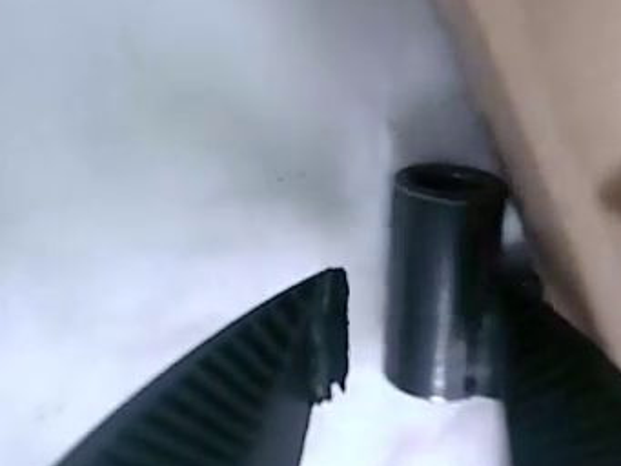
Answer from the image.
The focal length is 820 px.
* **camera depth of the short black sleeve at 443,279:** 0.112 m.
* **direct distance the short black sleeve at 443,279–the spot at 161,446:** 0.042 m.
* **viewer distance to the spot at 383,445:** 0.138 m.
